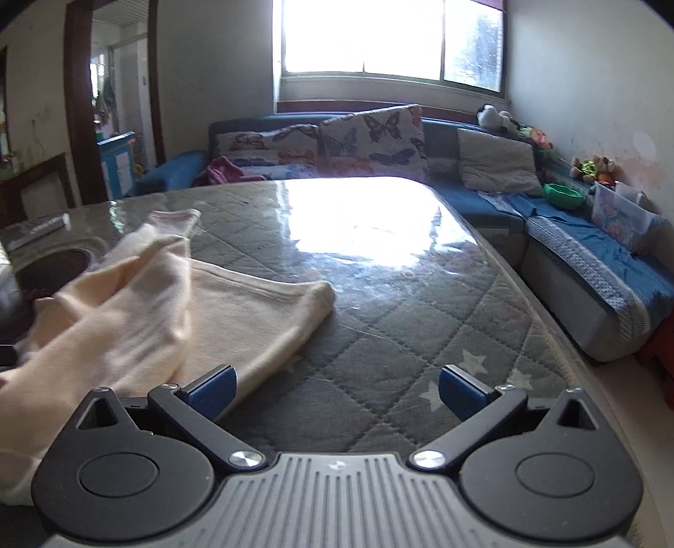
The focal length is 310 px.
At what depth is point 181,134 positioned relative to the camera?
1646mm

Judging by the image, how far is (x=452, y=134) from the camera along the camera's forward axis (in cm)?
170.8

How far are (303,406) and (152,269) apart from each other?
18.5 centimetres

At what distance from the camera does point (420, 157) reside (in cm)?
167.4

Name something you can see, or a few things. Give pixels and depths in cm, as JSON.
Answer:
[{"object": "blue sofa", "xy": [590, 253], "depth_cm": 100.7}]

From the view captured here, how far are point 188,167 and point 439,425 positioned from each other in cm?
158.0

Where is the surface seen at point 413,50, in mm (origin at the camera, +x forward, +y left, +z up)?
(2022, -647, 2060)

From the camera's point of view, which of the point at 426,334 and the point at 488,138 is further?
the point at 488,138

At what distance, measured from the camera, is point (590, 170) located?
1.36 metres

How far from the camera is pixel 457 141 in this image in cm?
172.3

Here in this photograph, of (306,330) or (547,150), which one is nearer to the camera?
(306,330)

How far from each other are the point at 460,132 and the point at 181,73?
1.81 metres

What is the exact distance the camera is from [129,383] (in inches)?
5.36

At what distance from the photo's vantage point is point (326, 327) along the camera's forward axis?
9.08 inches

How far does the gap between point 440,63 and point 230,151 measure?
6.504 ft

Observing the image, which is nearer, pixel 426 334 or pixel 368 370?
pixel 368 370

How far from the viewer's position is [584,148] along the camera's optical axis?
1452 mm

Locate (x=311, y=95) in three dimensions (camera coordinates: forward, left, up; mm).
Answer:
(2134, 201, 1568)
